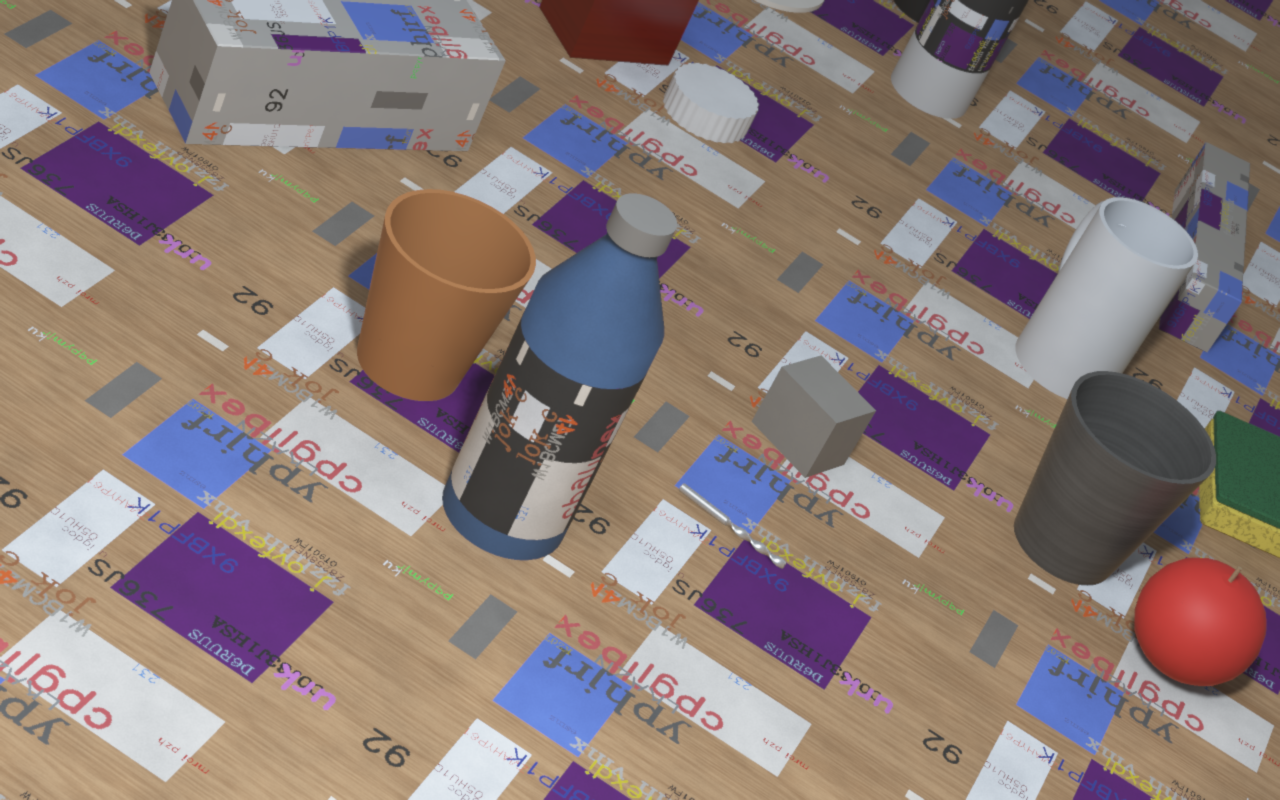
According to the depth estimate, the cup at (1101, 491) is 132 centimeters from the camera.
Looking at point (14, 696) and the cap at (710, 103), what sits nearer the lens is point (14, 696).
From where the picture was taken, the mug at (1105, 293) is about 147 centimeters away.
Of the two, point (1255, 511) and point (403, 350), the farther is point (1255, 511).
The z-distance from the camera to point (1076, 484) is 133 centimeters.
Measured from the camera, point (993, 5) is 167 centimeters away.
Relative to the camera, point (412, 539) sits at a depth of 119 centimeters.
